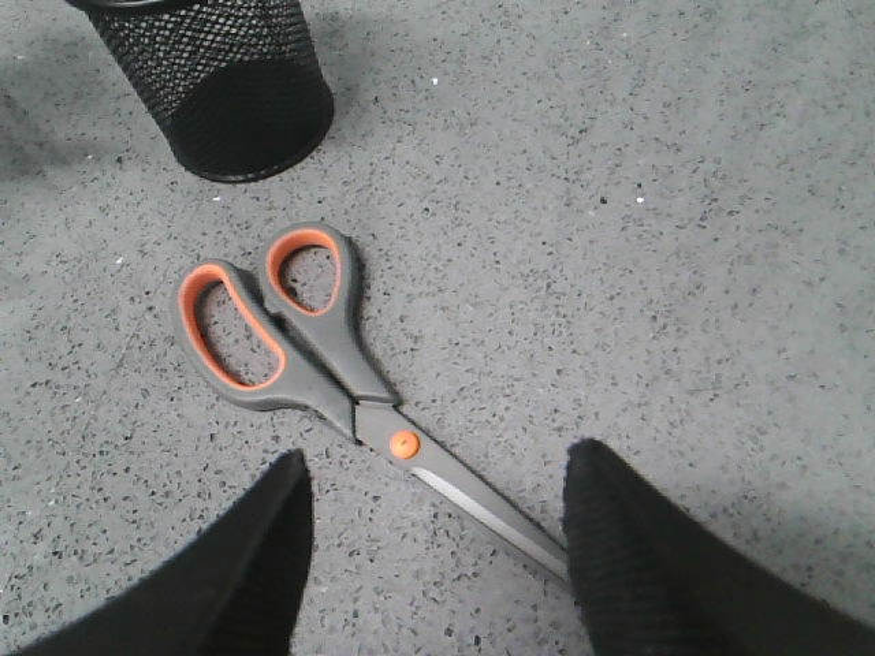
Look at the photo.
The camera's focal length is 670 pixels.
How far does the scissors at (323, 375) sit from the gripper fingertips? Distance is 139 millimetres.
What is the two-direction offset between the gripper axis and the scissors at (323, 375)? The gripper should go 43 millimetres left and 37 millimetres down.
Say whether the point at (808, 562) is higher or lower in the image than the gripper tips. The point at (808, 562) is lower in the image.
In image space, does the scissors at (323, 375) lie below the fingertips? No.
